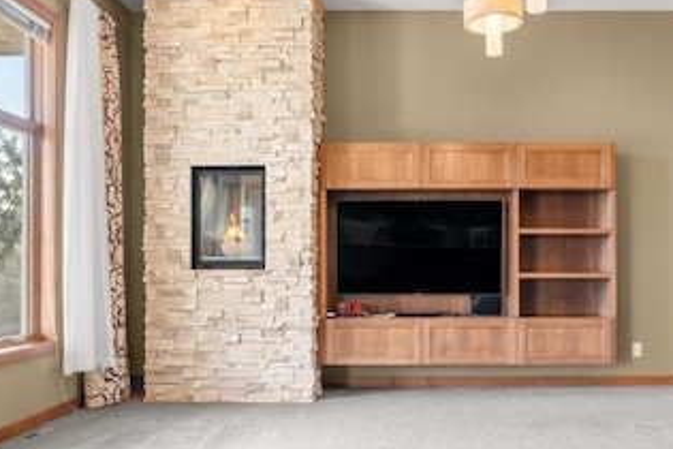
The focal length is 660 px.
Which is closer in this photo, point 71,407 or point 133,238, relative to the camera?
point 71,407

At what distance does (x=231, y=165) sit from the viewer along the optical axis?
5554 mm

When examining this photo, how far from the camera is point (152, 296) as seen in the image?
5520mm

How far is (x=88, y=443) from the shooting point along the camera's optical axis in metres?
4.02

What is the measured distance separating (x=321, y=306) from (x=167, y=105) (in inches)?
81.6

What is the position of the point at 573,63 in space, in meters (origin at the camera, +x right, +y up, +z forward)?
(2.21, 1.48, 6.10)

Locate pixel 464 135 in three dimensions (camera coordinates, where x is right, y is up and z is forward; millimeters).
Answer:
(1200, 803, 6113)

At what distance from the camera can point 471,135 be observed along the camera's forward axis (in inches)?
241

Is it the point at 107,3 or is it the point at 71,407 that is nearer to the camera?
the point at 71,407

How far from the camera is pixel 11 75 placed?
4.74 meters

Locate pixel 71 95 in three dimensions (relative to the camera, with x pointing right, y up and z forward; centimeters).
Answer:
(-187, 90, 503)

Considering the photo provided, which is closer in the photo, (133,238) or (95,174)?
(95,174)

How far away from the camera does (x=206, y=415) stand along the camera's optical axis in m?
4.79

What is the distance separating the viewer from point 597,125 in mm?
6039

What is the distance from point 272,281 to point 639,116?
3690mm

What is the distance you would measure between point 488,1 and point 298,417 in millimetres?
3034

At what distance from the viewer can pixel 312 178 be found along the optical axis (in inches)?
218

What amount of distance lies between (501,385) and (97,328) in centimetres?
341

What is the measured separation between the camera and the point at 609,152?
18.4ft

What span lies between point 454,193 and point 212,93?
222cm

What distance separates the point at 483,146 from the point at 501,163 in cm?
21
